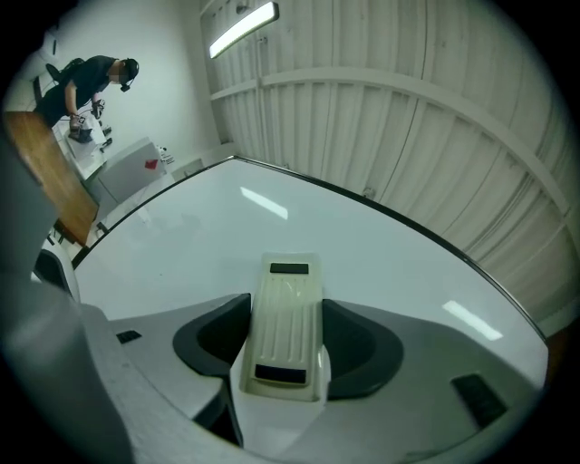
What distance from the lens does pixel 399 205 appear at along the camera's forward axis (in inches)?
42.18

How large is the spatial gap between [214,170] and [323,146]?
4.193 feet

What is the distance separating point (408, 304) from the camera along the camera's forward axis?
106 millimetres

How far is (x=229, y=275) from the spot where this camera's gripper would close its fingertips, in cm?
6.1

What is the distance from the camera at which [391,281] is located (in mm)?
127

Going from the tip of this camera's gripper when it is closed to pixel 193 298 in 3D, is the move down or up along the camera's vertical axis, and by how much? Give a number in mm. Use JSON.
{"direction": "down", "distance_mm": 24}

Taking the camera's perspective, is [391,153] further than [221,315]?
Yes

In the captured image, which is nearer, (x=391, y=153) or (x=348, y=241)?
(x=348, y=241)

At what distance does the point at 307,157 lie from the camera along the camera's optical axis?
146.7 cm

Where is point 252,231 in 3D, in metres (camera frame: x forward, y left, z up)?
(0.158, 0.045, 0.000)

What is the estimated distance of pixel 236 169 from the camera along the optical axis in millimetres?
338

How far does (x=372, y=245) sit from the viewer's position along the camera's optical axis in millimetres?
159

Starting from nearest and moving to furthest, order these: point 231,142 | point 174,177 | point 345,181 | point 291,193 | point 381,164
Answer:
point 291,193 → point 381,164 → point 345,181 → point 174,177 → point 231,142

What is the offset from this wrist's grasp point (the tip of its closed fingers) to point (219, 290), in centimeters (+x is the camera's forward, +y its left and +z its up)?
(1.6, 6.4, -0.7)

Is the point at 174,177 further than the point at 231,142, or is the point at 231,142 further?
the point at 231,142

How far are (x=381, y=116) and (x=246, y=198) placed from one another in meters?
1.22

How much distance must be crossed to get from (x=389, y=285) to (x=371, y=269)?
0.03 meters

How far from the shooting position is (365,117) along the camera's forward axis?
2.697 ft

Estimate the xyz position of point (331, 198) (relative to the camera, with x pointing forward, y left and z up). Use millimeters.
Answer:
(228, -71, 56)

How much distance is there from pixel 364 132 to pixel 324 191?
1.14 m

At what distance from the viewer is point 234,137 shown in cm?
215.4

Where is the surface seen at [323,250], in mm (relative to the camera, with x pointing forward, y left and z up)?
(140, -34, -20)

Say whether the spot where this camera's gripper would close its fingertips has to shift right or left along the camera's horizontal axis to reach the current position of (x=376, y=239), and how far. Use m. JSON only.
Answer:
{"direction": "right", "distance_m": 0.121}

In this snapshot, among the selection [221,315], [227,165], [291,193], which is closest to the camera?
[221,315]

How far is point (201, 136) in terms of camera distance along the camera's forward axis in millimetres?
1800

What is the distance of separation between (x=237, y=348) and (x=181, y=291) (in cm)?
10.7

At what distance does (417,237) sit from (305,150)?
1.57m
